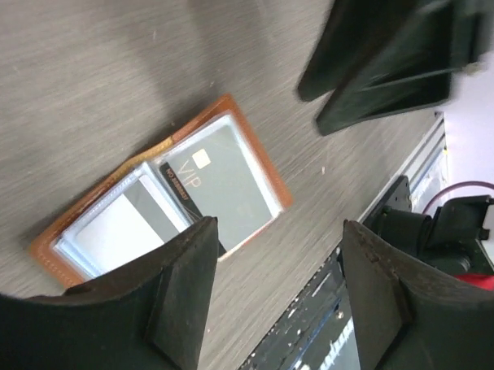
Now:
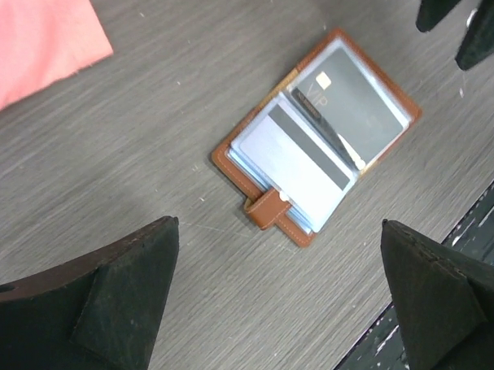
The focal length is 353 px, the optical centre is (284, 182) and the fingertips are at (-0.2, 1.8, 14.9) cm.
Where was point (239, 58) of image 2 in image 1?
[96, 106]
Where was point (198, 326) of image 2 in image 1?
out of view
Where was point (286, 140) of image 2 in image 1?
[141, 224]
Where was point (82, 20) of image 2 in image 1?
out of view
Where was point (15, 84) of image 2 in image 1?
out of view
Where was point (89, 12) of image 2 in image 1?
out of view
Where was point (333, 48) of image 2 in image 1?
[220, 124]
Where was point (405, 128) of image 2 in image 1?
[274, 217]
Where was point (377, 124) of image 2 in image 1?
[248, 211]
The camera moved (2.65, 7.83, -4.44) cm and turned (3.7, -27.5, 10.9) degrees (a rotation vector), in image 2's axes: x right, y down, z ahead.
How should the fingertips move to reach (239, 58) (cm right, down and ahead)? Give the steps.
In image 1: (96, 106)
Lens distortion: small
Without the rotation = (96, 106) rotated by (-3.7, 27.5, -10.9) degrees = (273, 155)
Shift in y = 155 - 58 = 97 px
Pixels from centre = 155 - 182 = -27 px
Depth = (focal length × move down - pixels from centre × move ahead) / shift = (353 × 7.83 - (-27) × (-4.44)) / 97 = (2763.99 - 119.88) / 97 = 2644.11 / 97 = 27.3 cm
Right of the camera = (x - centre x) × depth / focal length = (239 - 284) × 27.3 / 353 = -3.5 cm
Down from the camera = (y - centre y) × depth / focal length = (58 - 182) × 27.3 / 353 = -9.6 cm
Offset = (right, down, depth) - fingertips = (-3.5, -9.6, 27.3) - (-0.2, 1.8, 14.9) = (-3.3, -11.4, 12.4) cm
Between the fingers? no
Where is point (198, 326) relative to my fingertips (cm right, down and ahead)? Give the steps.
In image 1: out of view, so can't triangulate
Estimated depth ≈ 24.6 cm
Right of the camera = (x - centre x) × depth / focal length = (198 - 284) × 24.6 / 353 = -6.0 cm
Down from the camera = (y - centre y) × depth / focal length = (326 - 182) × 24.6 / 353 = 10.0 cm
Offset = (right, down, depth) - fingertips = (-6.0, 10.0, 24.6) - (-0.2, 1.8, 14.9) = (-5.8, 8.2, 9.7) cm
Between the fingers? no
